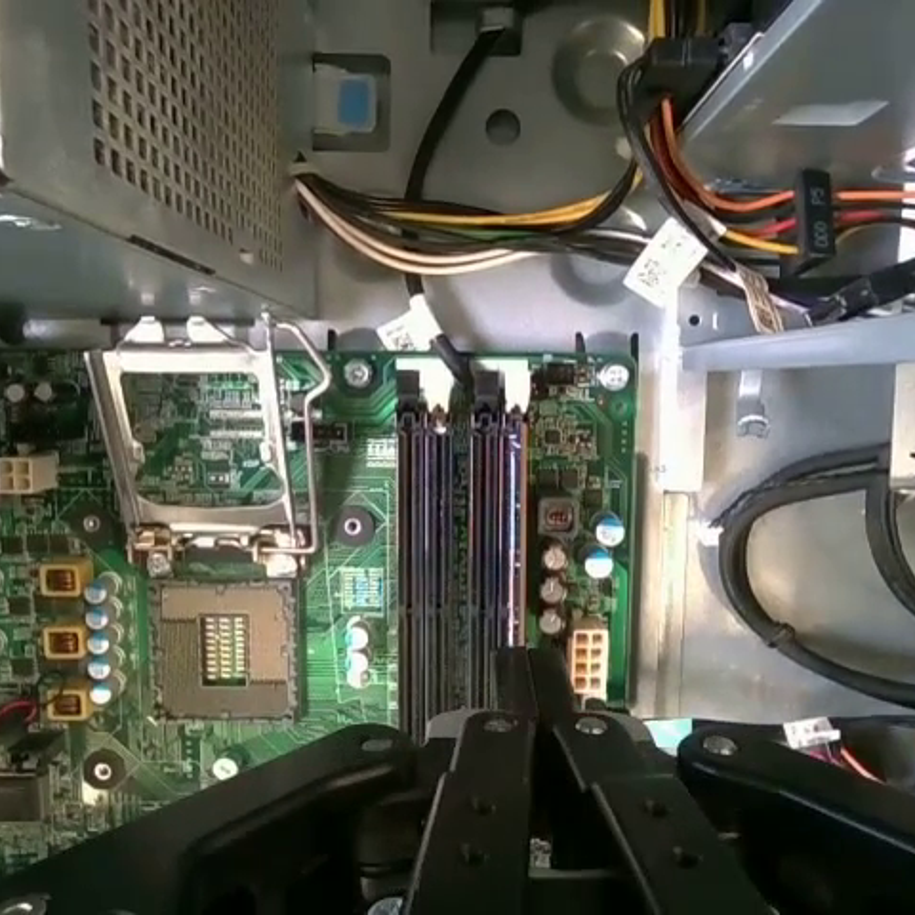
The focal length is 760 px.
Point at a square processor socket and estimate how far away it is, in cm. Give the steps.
Pixel: (227, 637)
Edge pixels: (159, 650), (294, 650)
Span in pixels = 294 - 159 = 135 px
Physical span ≈ 3.9 cm
Depth = focal length × physical span / span in pixels = 760 × 3.9 / 135 = 22.0 cm
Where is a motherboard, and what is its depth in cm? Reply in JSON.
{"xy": [464, 532], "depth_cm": 21.2}
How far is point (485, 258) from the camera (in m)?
0.213
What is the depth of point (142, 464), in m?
0.202
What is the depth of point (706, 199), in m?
0.180
